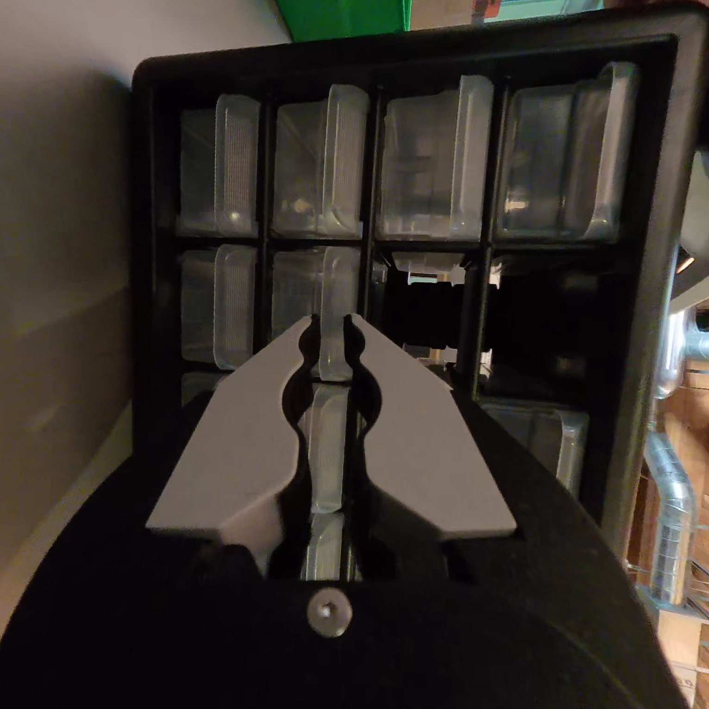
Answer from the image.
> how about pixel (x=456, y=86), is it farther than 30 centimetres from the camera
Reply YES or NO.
NO.
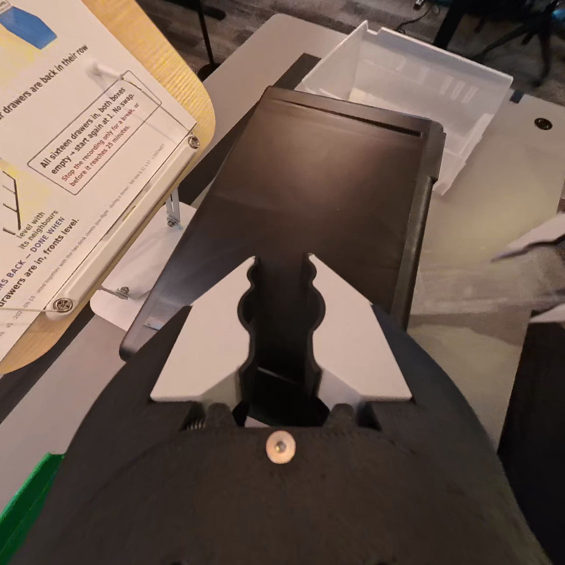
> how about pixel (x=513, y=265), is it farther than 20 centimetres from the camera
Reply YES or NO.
YES.
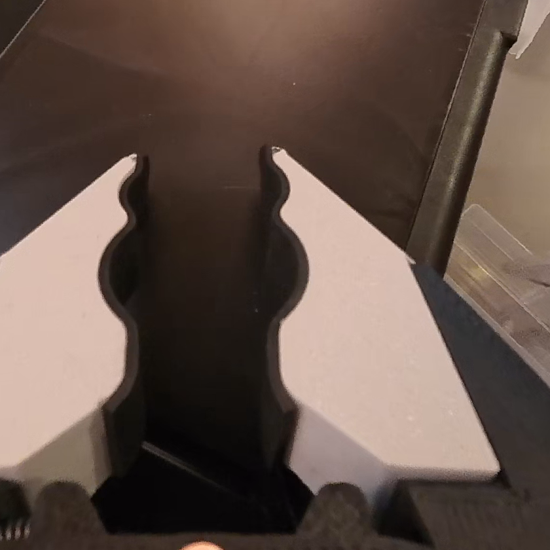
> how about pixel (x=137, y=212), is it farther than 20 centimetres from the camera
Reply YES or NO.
NO.
